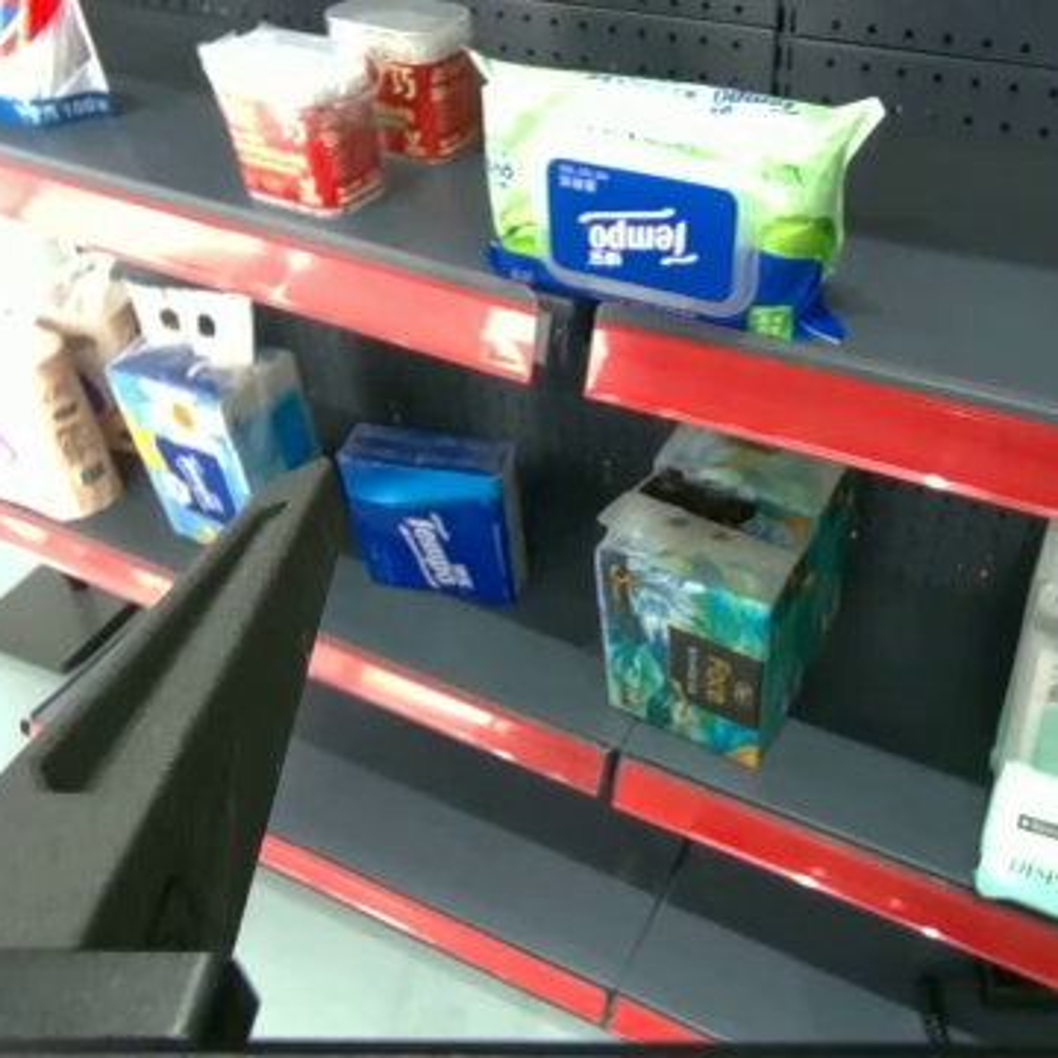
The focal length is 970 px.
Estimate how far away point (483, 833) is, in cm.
114.0
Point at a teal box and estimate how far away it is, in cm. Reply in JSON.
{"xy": [216, 412], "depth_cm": 82.4}
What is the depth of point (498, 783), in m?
1.178
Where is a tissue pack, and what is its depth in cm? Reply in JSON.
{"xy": [430, 489], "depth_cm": 81.1}
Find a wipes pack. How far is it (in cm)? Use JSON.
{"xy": [665, 186], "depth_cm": 43.8}
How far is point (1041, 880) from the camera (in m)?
0.654
